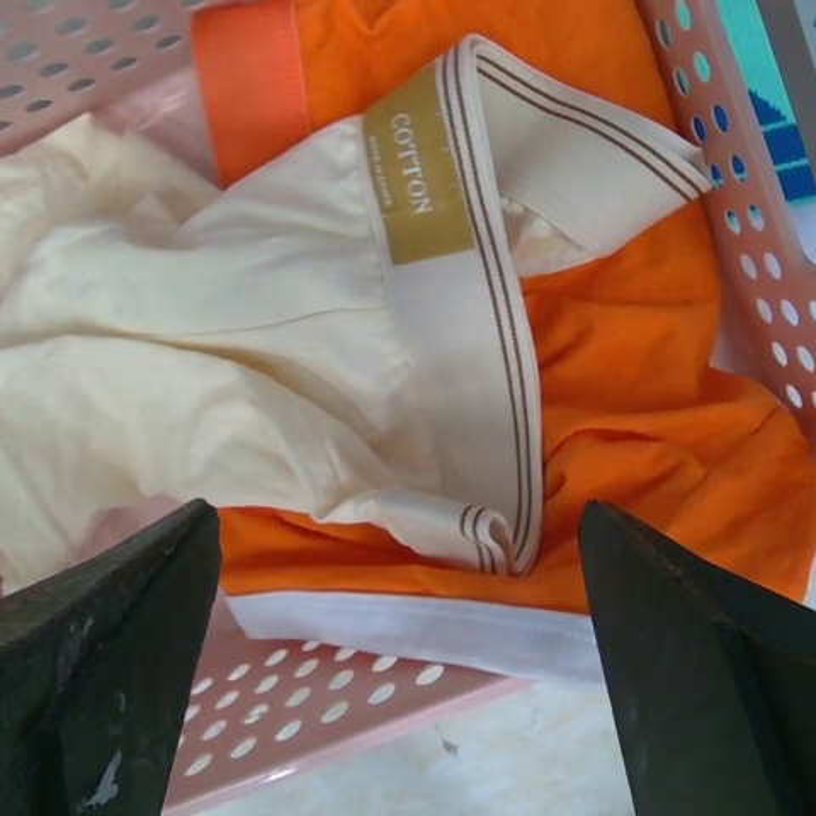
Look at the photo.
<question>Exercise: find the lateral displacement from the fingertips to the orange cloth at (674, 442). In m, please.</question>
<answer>Right 0.073 meters.</answer>
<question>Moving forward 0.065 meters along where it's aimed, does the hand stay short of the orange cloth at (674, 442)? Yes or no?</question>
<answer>No.</answer>
